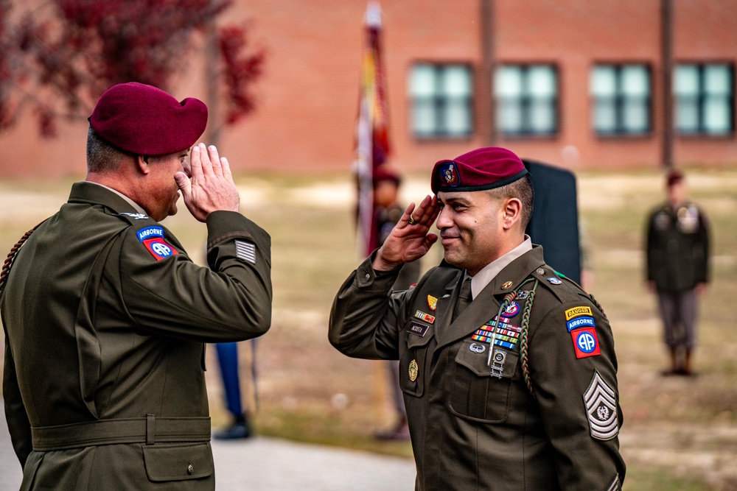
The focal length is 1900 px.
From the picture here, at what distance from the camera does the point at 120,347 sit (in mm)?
5320

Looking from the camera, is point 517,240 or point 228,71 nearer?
point 517,240

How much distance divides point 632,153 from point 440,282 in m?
47.2

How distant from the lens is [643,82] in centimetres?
5294

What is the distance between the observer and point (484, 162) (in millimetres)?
5762

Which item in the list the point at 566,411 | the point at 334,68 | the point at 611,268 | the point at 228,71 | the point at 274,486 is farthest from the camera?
the point at 334,68

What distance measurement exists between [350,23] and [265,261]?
4195 cm

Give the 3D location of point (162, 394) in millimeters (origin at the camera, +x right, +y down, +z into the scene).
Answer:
(-592, 430, 5461)

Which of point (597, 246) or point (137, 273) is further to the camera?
point (597, 246)

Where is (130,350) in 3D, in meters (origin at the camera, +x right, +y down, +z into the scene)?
(-0.67, 0.30, 5.34)

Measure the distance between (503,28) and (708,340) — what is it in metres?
24.6

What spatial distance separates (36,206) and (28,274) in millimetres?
34968

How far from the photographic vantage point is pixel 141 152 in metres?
5.55

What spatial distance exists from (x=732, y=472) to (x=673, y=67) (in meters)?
39.7

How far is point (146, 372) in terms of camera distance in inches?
213

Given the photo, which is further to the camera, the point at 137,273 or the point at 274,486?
the point at 274,486

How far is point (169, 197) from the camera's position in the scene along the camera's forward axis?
19.1 ft

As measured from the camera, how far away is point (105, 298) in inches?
209

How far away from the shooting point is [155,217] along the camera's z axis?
590 centimetres

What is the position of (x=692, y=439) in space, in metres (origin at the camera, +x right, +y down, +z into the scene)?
(2.65, 1.59, 15.54)

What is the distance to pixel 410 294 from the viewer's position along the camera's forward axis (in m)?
6.39

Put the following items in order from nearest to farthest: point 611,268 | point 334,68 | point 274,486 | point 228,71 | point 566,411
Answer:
point 566,411 → point 274,486 → point 228,71 → point 611,268 → point 334,68

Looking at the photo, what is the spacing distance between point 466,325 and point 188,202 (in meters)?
0.91
